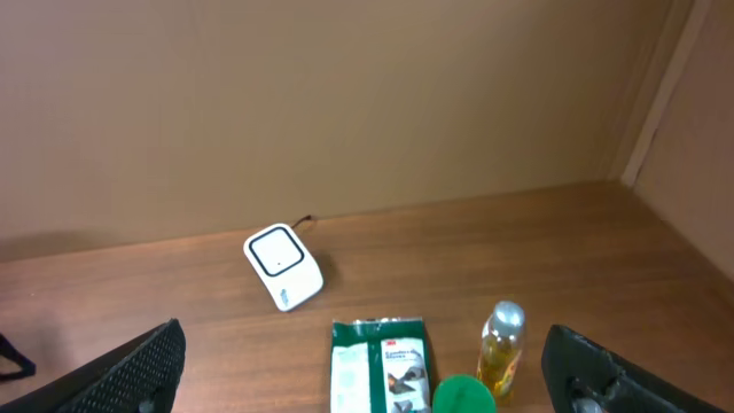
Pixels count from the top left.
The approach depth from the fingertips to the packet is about 29.3 cm.
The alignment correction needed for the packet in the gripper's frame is 2.2 cm right and 33.3 cm down.
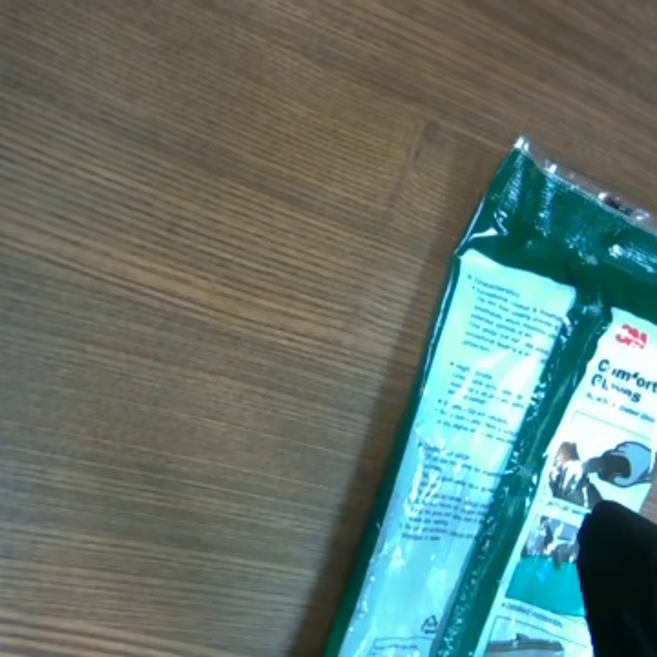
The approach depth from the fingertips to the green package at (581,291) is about 15.4 cm.
